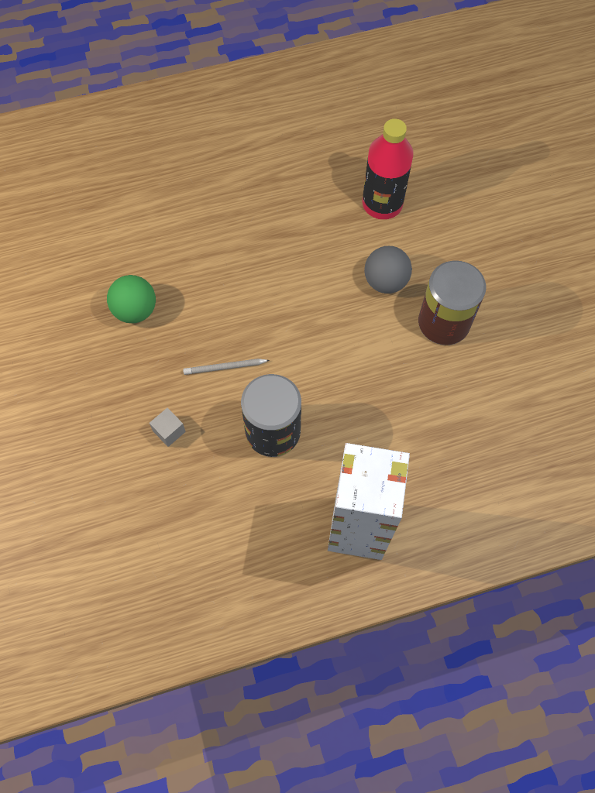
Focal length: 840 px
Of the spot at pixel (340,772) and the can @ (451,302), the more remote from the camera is the spot at pixel (340,772).
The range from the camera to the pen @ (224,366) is 115.8 centimeters.
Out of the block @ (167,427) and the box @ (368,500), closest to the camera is the box.
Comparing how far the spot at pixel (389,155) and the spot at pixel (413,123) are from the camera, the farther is the spot at pixel (413,123).
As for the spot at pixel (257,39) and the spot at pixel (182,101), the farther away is the spot at pixel (257,39).
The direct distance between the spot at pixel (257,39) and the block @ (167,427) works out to 161.4 centimeters.
